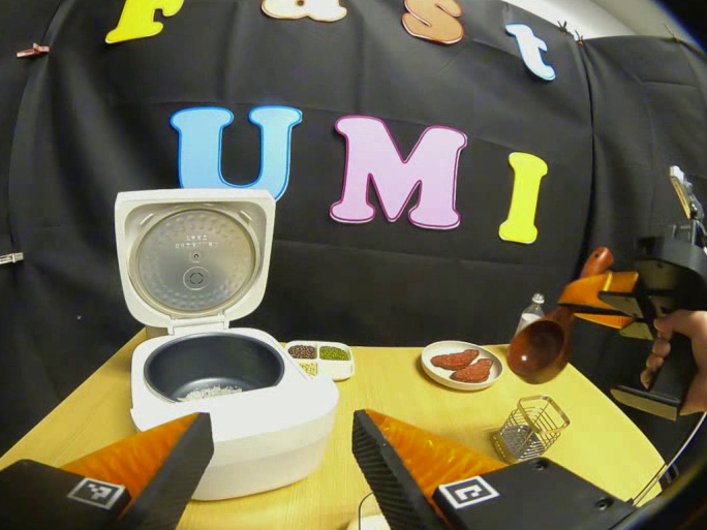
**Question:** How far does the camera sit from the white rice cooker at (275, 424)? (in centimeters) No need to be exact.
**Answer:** 27

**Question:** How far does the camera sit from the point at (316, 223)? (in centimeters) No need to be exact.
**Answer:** 79

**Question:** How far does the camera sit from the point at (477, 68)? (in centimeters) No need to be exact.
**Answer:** 75

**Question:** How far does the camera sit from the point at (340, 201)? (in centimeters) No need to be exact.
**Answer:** 79

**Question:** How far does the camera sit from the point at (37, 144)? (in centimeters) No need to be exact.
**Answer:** 53

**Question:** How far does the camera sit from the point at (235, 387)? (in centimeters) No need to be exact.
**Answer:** 50

